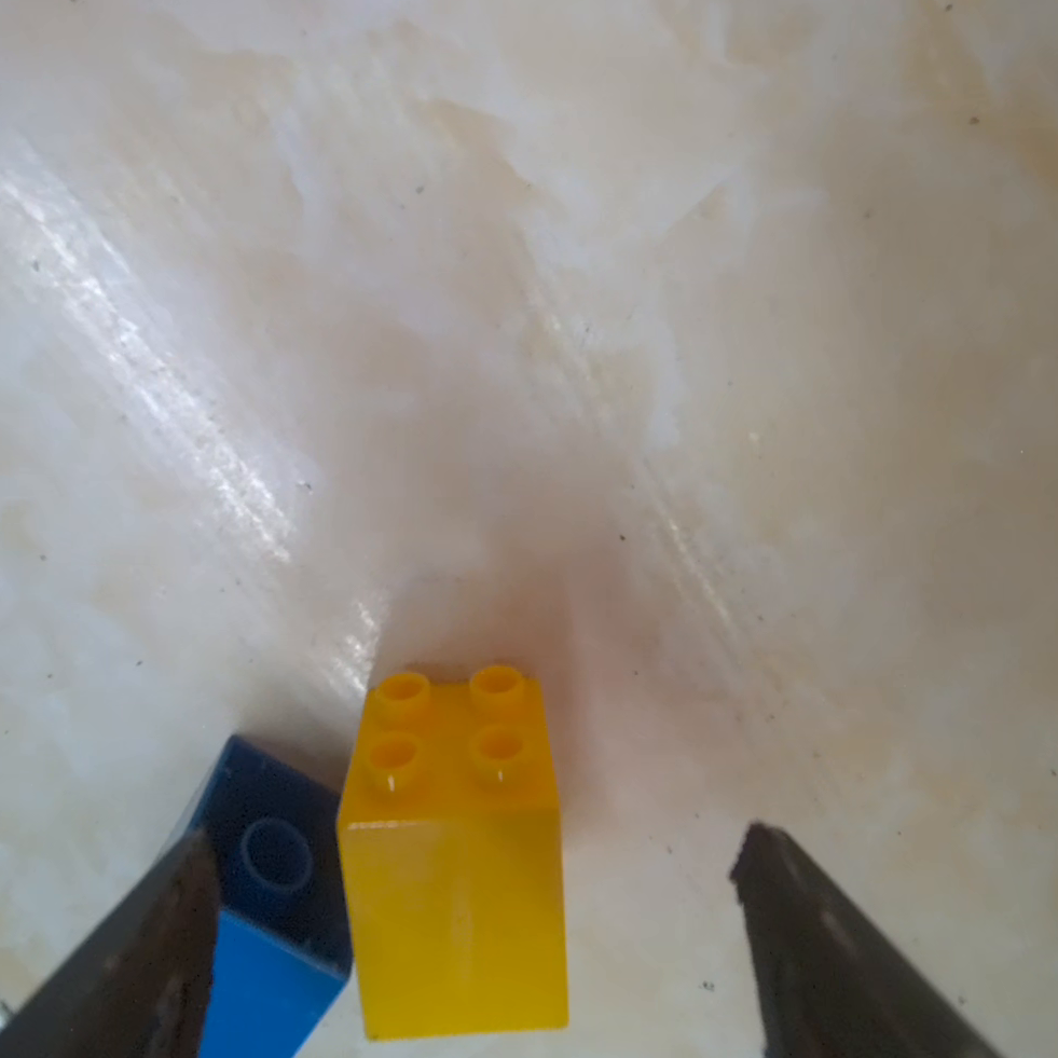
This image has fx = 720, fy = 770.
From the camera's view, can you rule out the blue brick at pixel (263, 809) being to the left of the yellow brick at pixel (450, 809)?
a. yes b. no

b.

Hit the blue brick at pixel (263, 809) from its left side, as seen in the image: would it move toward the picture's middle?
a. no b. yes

b.

